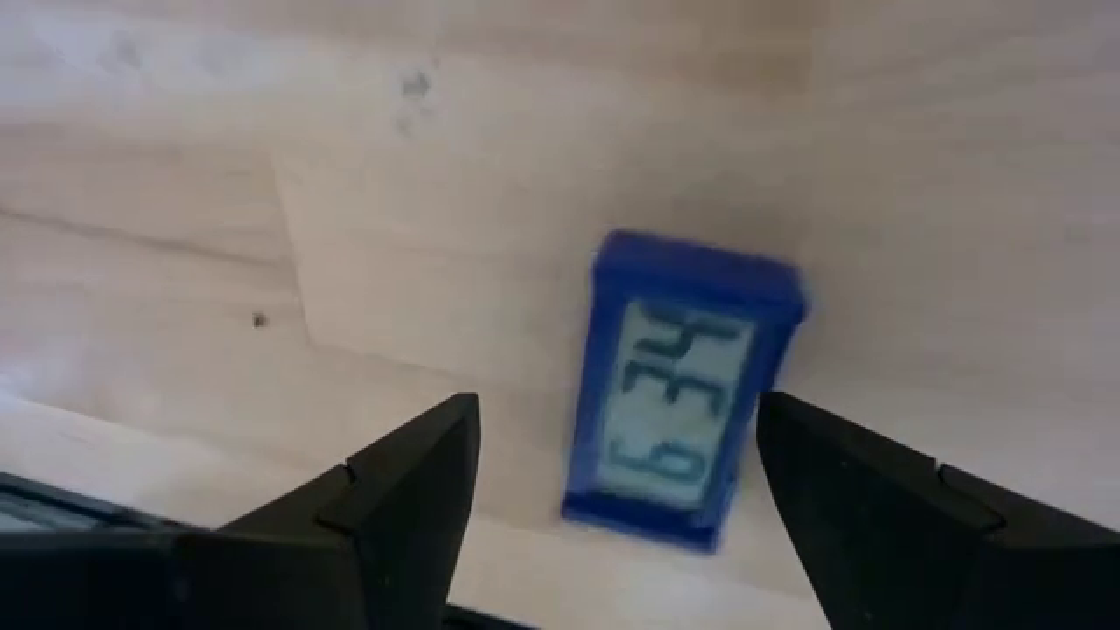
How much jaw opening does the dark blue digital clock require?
I'd estimate 1.2 inches.
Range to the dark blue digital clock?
Maybe 4.0 inches.
